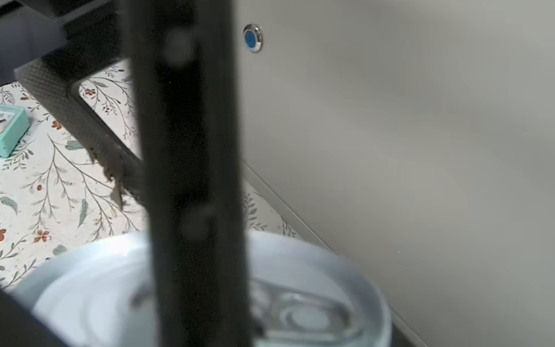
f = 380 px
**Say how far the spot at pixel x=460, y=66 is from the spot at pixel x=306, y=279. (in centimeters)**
About 20.1 centimeters apart.

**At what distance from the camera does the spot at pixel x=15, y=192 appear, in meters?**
That's 0.390 meters.

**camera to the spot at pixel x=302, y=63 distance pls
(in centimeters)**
The spot at pixel x=302, y=63 sits about 33.3 centimeters away.

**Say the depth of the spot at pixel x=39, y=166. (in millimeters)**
Approximately 417 millimeters.

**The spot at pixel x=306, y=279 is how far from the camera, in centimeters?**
10.0 centimeters or so.

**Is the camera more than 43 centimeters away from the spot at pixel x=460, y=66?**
No

